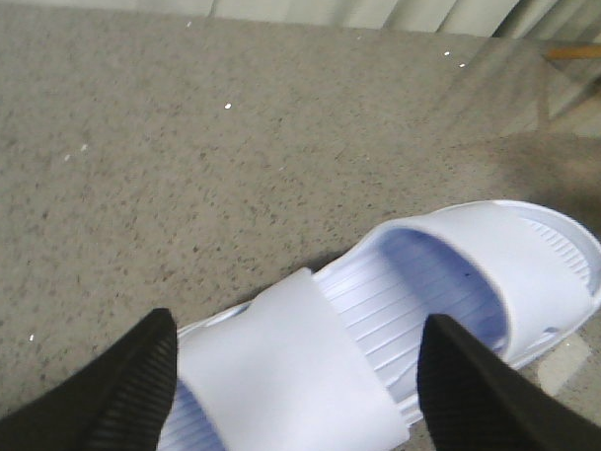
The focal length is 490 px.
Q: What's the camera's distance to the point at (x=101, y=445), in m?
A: 0.073
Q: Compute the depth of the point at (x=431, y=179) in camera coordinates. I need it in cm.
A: 45.8
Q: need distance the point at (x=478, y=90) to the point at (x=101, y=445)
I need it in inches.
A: 26.0
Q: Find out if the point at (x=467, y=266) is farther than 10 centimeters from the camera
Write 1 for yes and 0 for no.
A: 1
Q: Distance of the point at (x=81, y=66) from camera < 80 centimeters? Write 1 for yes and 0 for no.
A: 1
